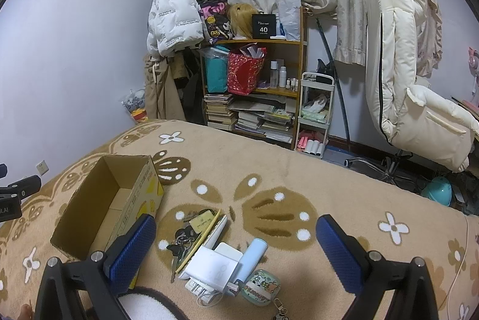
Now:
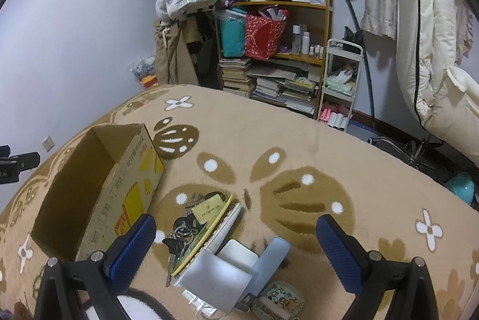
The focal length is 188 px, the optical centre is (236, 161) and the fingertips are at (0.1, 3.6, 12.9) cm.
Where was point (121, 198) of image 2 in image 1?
[135, 212]
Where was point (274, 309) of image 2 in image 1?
[258, 291]
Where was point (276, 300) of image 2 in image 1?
[259, 284]
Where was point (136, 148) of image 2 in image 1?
[145, 175]
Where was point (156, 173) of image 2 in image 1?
[158, 196]
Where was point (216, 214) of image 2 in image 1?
[207, 225]
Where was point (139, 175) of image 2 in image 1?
[147, 196]
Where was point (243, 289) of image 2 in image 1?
[233, 276]
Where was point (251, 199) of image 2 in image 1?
[234, 213]
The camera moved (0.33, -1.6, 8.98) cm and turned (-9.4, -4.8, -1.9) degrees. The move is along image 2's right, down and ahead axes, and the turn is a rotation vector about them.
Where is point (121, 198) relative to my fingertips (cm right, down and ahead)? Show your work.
Same point in image 1: (135, 212)
Lens distortion: noticeable, but triangulation still works here
Corrected for the turn = (135, 212) rotated by (9.4, 4.8, 1.9) degrees = (156, 176)
Disparity in x = 156 - 121 = 35 px
Pixels from centre = 156 - 236 = -80 px
Depth = (focal length * move right - pixels from centre * move ahead) / disparity = (188 * 0.33 - (-80) * 8.98) / 35 = (62.04 - (-718.4)) / 35 = 780.44 / 35 = 22.3 cm
Right of the camera ~ -15.9 cm
Down from the camera ~ 5.1 cm
Offset = (right, down, depth) - fingertips = (-15.9, 5.1, 22.3) - (0.1, 3.6, 12.9) = (-16.0, 1.5, 9.4) cm
Between the fingers? no
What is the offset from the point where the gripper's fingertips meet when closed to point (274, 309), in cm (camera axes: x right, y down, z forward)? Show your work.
Same point in image 1: (258, 291)
Lens distortion: too large to triangulate
Depth by eye ~ 16.0 cm
Right of the camera ~ 4.3 cm
Down from the camera ~ 16.7 cm
Offset = (right, down, depth) - fingertips = (4.3, 16.7, 16.0) - (0.1, 3.6, 12.9) = (4.2, 13.1, 3.1) cm
Between the fingers? no
